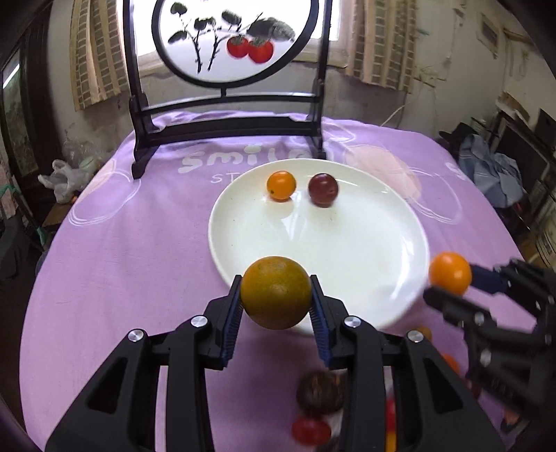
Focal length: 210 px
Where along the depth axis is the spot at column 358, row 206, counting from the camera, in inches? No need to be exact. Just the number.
11
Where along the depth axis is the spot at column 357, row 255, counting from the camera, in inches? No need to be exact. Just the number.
9
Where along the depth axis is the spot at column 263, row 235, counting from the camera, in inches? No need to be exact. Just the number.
10
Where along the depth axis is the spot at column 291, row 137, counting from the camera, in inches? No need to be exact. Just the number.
16
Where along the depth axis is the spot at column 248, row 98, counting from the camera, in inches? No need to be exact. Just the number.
13
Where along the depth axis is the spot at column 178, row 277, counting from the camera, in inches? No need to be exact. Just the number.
8
